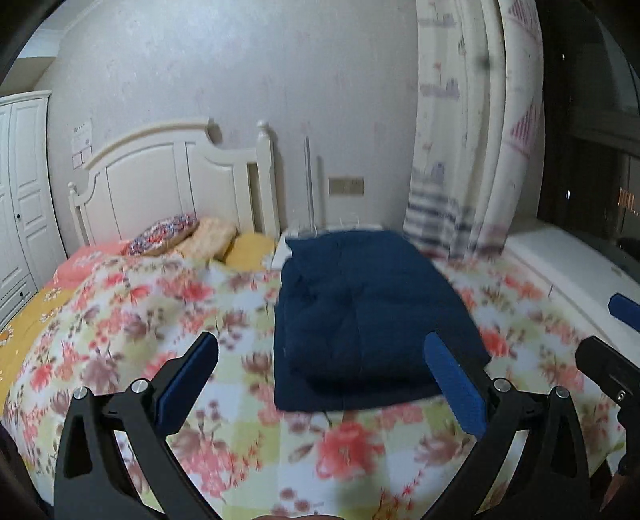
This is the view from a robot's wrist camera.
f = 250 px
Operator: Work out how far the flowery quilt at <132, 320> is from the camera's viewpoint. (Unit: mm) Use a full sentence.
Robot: Measured from the camera, the flowery quilt at <132, 320> is 349 mm away.
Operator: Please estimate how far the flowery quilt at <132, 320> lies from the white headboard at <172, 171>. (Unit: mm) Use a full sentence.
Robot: In the real scene, the flowery quilt at <132, 320> and the white headboard at <172, 171> are separated by 1031 mm, point to point.
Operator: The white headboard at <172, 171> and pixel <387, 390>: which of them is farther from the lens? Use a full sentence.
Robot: Given the white headboard at <172, 171> and pixel <387, 390>, the farther one from the lens is the white headboard at <172, 171>.
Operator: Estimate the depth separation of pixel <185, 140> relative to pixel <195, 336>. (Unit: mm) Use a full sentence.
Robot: In this image, pixel <185, 140> is behind pixel <195, 336> by roughly 613 mm.
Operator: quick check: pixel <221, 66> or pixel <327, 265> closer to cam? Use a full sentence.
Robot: In this photo, of pixel <221, 66> and pixel <327, 265>, the one closer to the camera is pixel <327, 265>.
